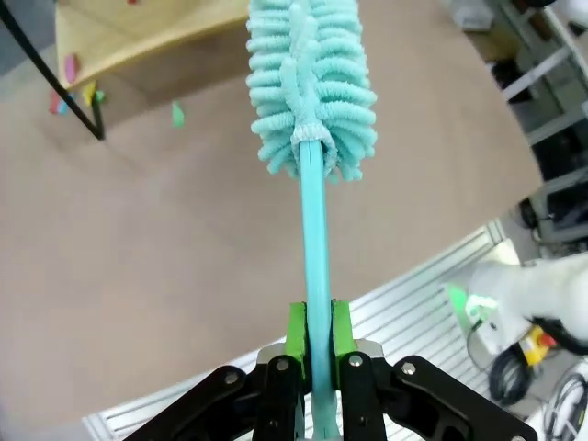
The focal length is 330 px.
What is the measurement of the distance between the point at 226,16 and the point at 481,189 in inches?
21.08

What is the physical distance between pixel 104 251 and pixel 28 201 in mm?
176

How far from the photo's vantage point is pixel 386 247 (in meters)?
0.520

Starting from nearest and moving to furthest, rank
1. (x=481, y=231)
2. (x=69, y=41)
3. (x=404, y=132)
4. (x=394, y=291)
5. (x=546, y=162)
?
1. (x=69, y=41)
2. (x=404, y=132)
3. (x=394, y=291)
4. (x=481, y=231)
5. (x=546, y=162)

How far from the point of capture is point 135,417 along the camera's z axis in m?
0.528

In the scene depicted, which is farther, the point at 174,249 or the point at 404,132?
the point at 404,132

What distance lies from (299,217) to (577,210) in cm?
205.7

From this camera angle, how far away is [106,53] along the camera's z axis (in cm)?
32.5

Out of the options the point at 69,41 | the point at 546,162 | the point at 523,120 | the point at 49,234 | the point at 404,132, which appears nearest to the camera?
the point at 69,41

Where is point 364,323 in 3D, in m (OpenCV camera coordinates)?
(0.136, 0.197, 0.643)

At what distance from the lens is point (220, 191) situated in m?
0.486

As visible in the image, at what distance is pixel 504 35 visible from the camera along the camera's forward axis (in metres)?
2.100

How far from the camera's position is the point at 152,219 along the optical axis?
1.517 ft

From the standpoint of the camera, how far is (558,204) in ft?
5.027

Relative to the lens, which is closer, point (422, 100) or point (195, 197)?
point (195, 197)

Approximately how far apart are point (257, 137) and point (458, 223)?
0.381 metres

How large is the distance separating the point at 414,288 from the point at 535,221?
1558 millimetres

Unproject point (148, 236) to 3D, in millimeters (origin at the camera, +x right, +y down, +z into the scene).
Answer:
(-218, 16, 457)

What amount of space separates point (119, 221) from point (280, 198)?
248 mm

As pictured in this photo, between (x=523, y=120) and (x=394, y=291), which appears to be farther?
(x=523, y=120)

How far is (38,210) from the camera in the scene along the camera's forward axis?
42.7 cm

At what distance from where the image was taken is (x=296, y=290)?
1.589 feet

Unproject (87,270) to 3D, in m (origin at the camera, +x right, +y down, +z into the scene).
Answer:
(-0.315, 0.067, 0.432)
